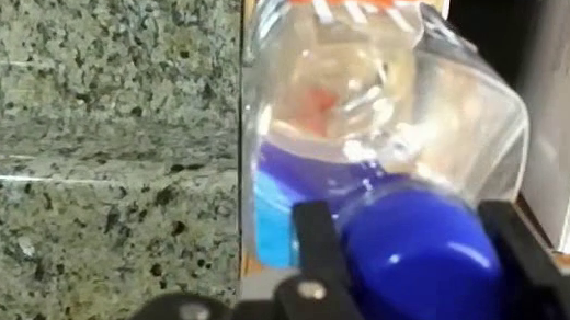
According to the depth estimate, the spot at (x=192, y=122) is 0.61 m from the camera.
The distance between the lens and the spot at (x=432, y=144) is 0.18 m.
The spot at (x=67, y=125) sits 0.59 m from the camera.
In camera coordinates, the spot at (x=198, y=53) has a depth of 0.59 m.
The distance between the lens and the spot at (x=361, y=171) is 0.17 m.
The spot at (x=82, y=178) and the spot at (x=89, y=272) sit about 0.07 m from each other.
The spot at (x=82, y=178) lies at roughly 0.50 m from the camera.
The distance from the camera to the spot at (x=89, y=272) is 0.52 m.
